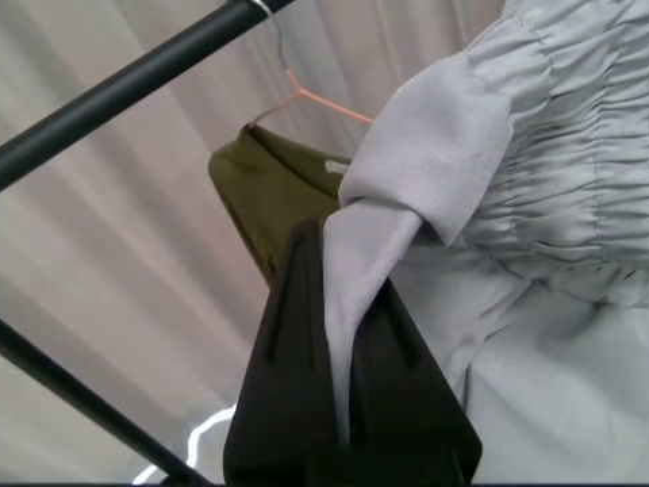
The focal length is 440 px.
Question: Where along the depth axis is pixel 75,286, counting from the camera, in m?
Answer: 1.030 meters

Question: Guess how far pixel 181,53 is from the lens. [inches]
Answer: 14.6 inches

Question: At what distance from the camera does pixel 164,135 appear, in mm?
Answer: 992 millimeters

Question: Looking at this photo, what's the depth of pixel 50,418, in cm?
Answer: 110.1 centimeters

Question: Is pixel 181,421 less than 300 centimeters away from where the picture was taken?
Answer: yes

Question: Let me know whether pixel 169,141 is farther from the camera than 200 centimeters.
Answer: no

